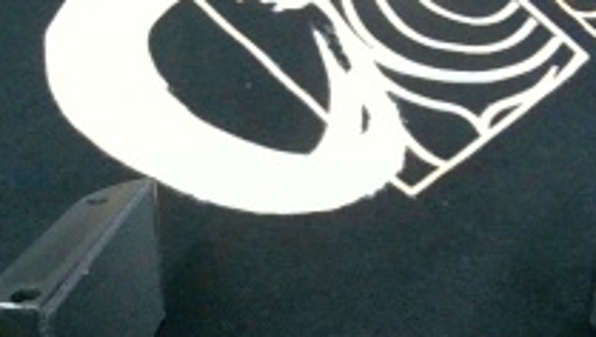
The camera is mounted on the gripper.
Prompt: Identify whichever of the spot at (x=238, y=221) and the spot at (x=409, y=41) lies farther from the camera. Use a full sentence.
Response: Depth comparison of the spot at (x=238, y=221) and the spot at (x=409, y=41): the farther is the spot at (x=409, y=41).

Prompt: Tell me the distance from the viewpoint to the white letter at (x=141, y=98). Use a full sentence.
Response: The white letter at (x=141, y=98) lies at roughly 12.4cm from the camera.

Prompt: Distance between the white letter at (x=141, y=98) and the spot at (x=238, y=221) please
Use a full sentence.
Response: The estimated distance from the spot at (x=238, y=221) to the white letter at (x=141, y=98) is 3.4cm.

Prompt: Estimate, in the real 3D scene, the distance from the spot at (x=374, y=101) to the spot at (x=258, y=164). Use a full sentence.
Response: The vector from the spot at (x=374, y=101) to the spot at (x=258, y=164) has a length of 2.7cm.

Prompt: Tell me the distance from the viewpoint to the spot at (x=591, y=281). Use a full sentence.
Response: The depth of the spot at (x=591, y=281) is 10.4cm.

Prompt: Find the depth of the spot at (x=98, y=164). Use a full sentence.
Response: The camera sees the spot at (x=98, y=164) at a depth of 11.7cm.

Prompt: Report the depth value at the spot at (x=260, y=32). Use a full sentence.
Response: The spot at (x=260, y=32) is at a depth of 13.4cm.

